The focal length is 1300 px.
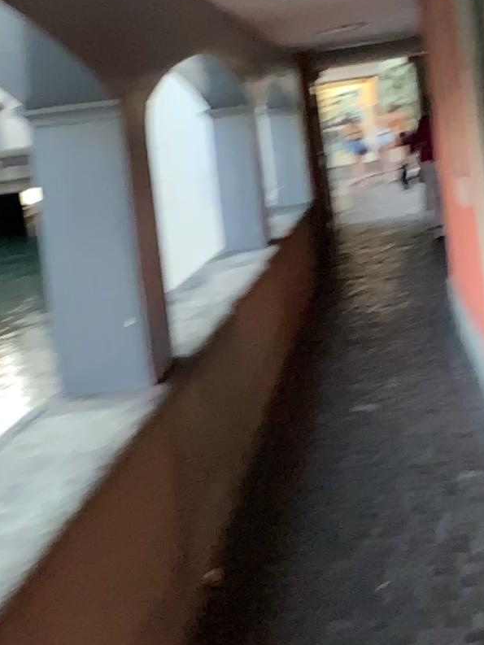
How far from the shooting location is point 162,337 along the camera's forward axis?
444 cm

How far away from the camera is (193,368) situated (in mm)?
4774

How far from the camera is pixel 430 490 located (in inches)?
184

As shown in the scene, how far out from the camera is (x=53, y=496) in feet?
9.43

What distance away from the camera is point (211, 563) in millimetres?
4204

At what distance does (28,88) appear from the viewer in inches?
132

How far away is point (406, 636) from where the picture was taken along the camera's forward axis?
3470 millimetres

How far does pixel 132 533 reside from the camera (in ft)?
11.0
